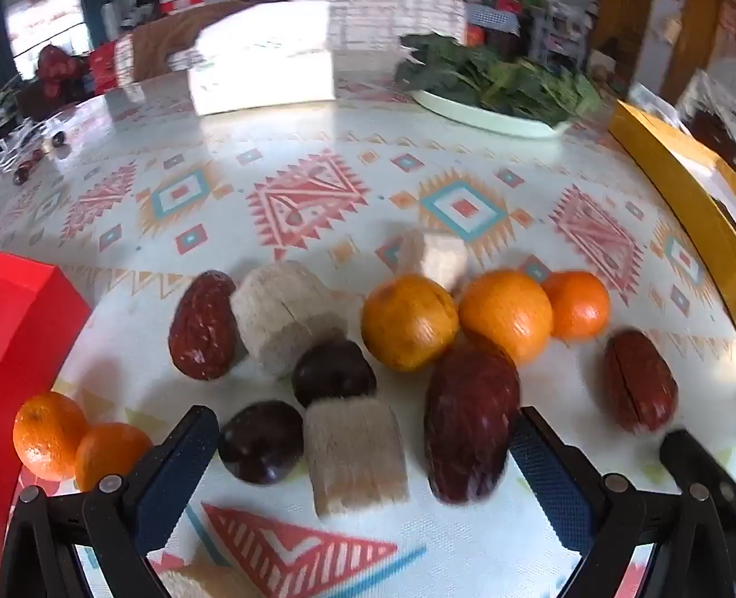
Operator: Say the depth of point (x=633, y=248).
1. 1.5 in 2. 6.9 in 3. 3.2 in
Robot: 2. 6.9 in
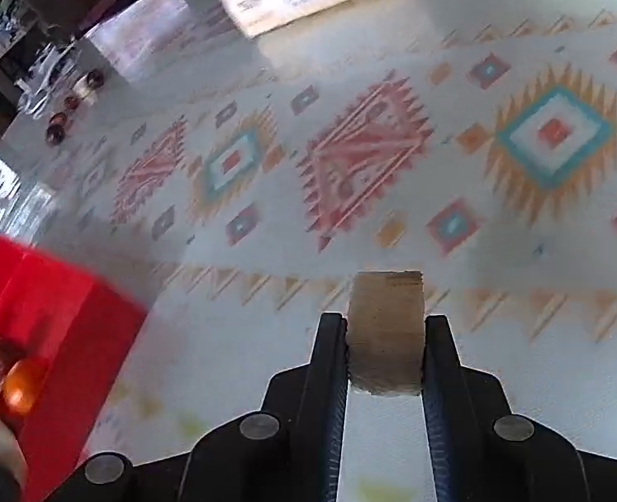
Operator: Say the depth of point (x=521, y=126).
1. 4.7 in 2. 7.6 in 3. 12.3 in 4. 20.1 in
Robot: 2. 7.6 in
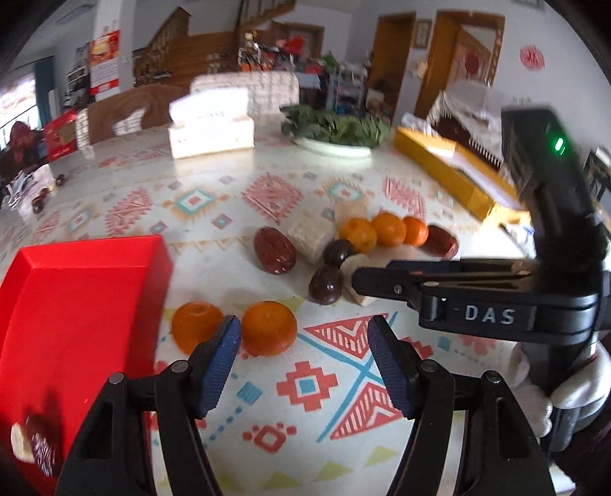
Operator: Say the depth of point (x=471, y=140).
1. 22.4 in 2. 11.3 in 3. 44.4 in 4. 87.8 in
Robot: 3. 44.4 in
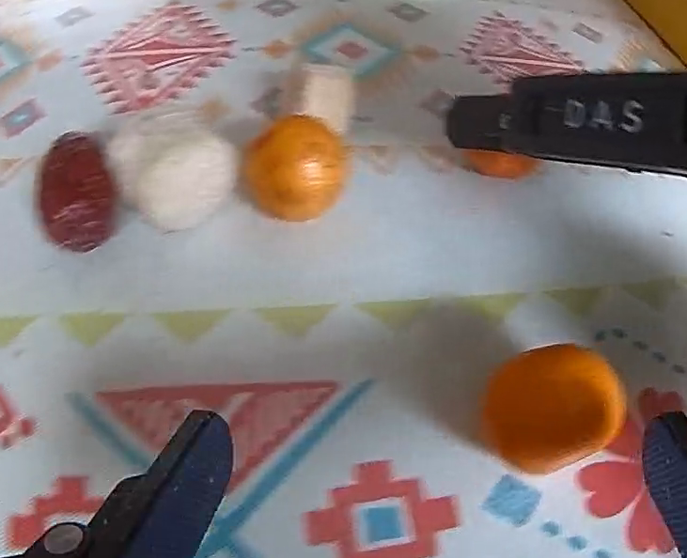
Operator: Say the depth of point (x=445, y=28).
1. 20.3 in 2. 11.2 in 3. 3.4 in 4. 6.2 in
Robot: 2. 11.2 in
